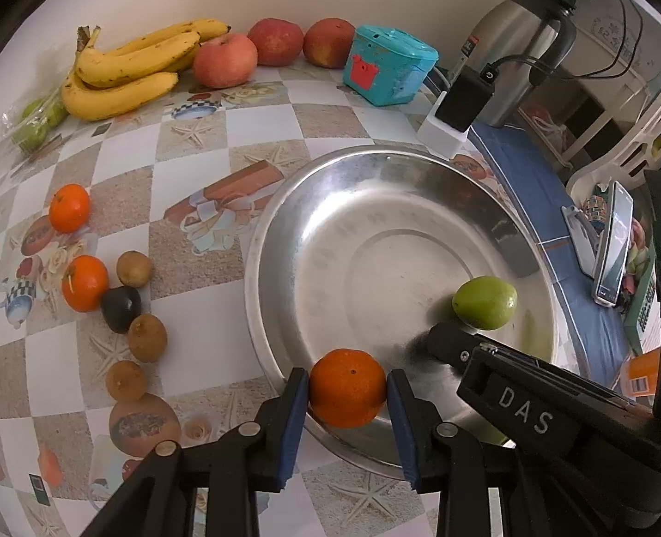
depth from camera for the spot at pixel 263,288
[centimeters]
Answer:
14 centimeters
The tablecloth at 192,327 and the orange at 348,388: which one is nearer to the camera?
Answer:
the orange
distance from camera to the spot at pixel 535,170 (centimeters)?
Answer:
33 centimeters
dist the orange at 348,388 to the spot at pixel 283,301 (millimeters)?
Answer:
70 millimeters
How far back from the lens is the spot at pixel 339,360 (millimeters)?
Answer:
111 millimeters
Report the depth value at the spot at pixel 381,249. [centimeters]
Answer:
20 centimeters
